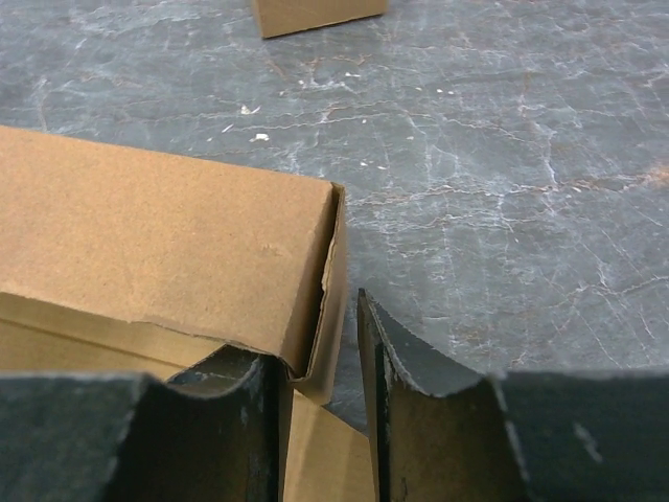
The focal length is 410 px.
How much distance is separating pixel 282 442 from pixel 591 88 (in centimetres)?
28.4

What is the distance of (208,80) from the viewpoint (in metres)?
0.270

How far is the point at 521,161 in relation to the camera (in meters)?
0.235

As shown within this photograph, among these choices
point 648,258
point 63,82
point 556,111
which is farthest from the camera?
point 63,82

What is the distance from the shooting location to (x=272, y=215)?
10.5cm

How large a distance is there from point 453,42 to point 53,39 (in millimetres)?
286

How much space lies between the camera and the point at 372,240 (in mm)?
214

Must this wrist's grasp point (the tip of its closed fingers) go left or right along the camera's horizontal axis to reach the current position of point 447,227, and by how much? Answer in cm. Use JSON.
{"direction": "right", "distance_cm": 6.3}

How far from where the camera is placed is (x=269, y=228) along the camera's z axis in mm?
104

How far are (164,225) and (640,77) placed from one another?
1.020 feet

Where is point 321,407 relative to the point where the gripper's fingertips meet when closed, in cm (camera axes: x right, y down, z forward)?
(-0.3, 5.0, 2.8)

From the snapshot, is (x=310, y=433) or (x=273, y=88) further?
(x=273, y=88)

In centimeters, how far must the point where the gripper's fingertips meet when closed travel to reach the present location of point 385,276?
6.3

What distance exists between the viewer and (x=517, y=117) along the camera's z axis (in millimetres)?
251

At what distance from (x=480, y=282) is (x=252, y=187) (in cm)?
13.7

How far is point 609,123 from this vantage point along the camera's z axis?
24.7cm

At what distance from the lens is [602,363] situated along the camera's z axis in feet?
0.602

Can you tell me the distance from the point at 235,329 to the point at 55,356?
0.151 metres

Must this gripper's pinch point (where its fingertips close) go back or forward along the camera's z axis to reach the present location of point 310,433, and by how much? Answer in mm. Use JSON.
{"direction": "forward", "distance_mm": 26}

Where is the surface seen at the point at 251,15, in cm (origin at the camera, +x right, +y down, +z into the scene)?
(-6.0, -17.5, 30.0)

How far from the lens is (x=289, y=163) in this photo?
238 mm

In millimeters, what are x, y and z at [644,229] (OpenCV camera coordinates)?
(165, -12, 214)

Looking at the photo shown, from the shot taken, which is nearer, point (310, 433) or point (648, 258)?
point (310, 433)

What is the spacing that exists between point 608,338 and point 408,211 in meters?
0.112

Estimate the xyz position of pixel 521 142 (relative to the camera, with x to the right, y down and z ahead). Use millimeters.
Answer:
(112, -65, 242)

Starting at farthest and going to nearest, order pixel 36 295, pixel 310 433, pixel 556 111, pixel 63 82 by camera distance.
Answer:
pixel 63 82
pixel 556 111
pixel 310 433
pixel 36 295

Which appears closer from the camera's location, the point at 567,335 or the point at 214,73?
the point at 567,335
